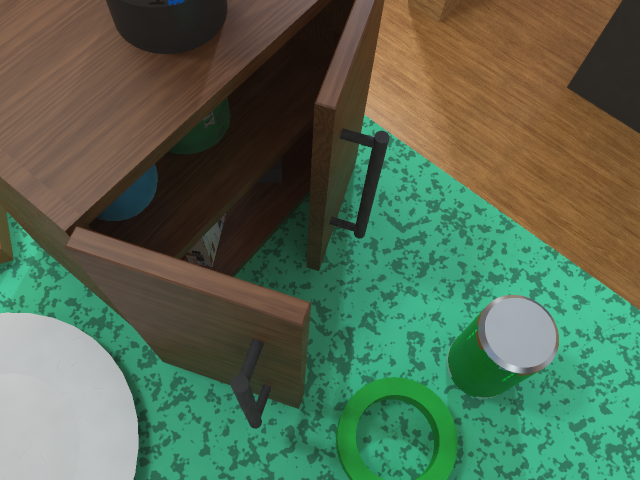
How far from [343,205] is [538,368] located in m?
0.277

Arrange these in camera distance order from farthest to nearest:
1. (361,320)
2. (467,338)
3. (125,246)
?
(361,320) → (467,338) → (125,246)

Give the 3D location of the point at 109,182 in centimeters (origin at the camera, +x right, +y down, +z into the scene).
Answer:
(-12.2, -3.3, 35.5)

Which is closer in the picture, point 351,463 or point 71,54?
point 71,54

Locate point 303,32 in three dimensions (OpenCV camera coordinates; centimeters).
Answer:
(-1.5, -18.9, 55.7)

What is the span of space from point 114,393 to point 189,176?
218 millimetres

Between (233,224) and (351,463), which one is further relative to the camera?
(233,224)

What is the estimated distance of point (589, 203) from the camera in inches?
59.48

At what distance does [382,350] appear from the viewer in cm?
60.8

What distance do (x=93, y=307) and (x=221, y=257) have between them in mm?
136

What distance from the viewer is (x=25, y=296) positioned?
0.617 meters

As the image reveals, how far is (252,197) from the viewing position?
65.9 centimetres

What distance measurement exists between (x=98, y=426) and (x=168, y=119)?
32.5 cm

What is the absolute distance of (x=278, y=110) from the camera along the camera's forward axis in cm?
54.3

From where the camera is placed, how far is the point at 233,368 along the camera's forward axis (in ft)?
1.643

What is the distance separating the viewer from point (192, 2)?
14.36 inches

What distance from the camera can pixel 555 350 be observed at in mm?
492

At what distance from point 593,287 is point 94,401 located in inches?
20.19

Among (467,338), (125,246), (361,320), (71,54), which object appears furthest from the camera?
(361,320)

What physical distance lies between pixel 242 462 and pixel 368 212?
256 mm

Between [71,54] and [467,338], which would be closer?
[71,54]

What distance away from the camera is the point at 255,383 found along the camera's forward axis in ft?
1.740

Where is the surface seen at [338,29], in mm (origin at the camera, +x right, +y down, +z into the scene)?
(16, -179, 521)
